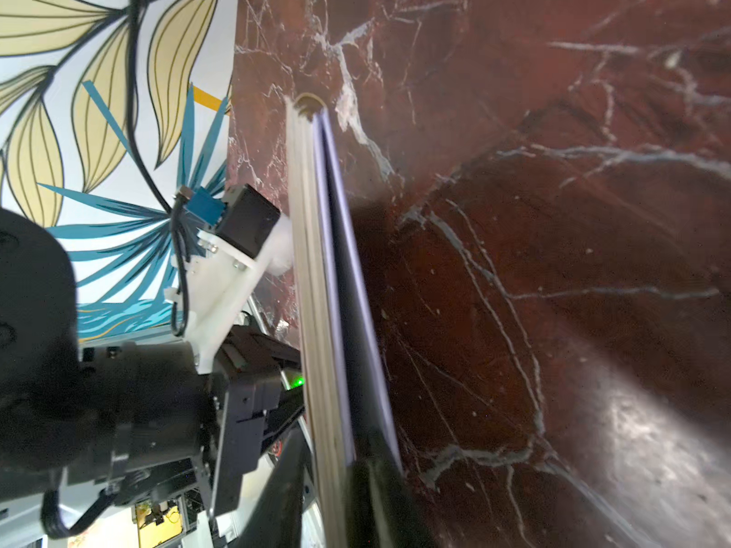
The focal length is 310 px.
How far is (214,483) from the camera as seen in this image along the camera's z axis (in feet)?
0.469

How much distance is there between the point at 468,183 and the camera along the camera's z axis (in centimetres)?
13.4

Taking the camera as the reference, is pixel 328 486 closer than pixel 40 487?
Yes

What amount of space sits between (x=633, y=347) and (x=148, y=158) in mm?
496

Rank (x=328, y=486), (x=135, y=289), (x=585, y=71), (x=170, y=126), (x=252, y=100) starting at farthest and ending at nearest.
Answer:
1. (x=135, y=289)
2. (x=170, y=126)
3. (x=252, y=100)
4. (x=585, y=71)
5. (x=328, y=486)

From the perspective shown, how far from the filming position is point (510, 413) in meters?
0.135

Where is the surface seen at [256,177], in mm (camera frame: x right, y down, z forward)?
(-118, -96, 315)

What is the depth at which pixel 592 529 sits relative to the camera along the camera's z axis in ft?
0.386

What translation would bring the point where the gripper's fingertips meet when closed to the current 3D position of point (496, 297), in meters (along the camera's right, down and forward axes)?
(0.062, -0.041, 0.036)

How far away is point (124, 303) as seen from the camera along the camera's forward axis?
513mm

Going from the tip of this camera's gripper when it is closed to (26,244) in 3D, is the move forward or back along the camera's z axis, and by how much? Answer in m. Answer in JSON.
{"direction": "back", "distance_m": 0.018}

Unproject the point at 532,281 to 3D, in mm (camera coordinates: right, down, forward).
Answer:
(60, 2, 120)

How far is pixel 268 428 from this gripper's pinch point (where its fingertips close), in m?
0.110

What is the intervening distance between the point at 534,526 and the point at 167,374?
17.1 cm

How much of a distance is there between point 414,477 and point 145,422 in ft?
0.481

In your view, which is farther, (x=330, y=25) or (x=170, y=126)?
(x=170, y=126)

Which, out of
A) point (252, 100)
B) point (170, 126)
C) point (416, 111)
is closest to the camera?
point (416, 111)

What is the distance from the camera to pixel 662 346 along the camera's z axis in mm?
97

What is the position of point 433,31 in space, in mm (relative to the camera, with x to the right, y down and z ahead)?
(28, -97, 136)

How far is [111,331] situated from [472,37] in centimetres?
69.5

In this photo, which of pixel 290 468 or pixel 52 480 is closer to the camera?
pixel 290 468

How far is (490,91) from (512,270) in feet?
0.209

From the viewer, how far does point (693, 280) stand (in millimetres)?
90

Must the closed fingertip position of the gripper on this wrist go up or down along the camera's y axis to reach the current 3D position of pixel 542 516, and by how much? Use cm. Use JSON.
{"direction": "down", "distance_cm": 3.9}

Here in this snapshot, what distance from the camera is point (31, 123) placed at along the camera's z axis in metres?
0.294

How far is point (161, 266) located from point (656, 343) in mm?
604

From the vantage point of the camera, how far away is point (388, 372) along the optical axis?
19.0cm
